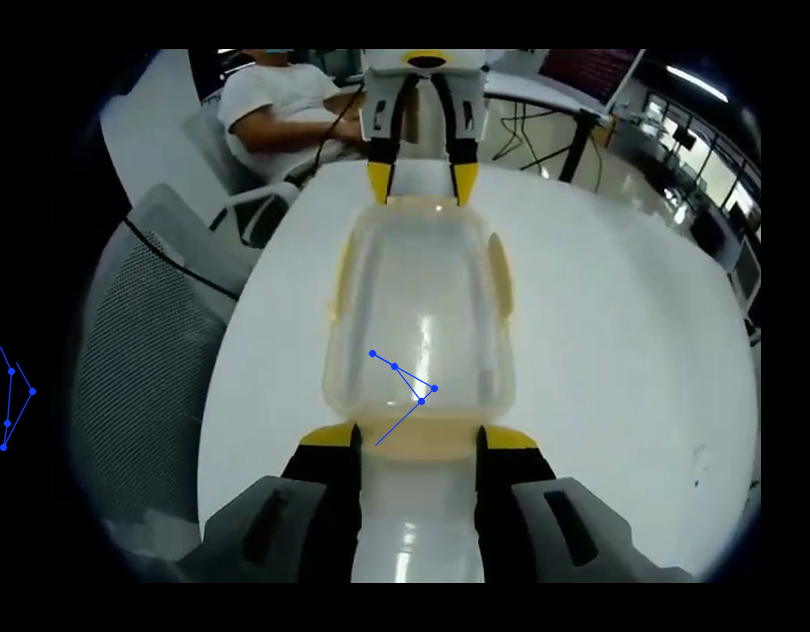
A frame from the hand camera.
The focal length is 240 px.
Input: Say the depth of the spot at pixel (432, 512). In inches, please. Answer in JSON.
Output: {"answer_in": 5.1}
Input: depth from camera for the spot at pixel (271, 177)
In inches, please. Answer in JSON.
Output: {"answer_in": 21.8}
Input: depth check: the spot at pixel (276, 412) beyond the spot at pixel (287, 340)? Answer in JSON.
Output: {"answer": false}
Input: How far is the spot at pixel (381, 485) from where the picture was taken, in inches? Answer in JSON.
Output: {"answer_in": 5.6}
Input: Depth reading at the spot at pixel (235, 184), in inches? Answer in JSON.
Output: {"answer_in": 21.1}
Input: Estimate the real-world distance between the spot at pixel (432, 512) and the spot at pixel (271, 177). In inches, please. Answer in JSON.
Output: {"answer_in": 31.7}
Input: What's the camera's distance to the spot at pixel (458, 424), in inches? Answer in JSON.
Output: {"answer_in": 4.6}
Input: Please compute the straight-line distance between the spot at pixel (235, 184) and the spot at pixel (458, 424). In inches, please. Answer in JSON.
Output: {"answer_in": 32.8}
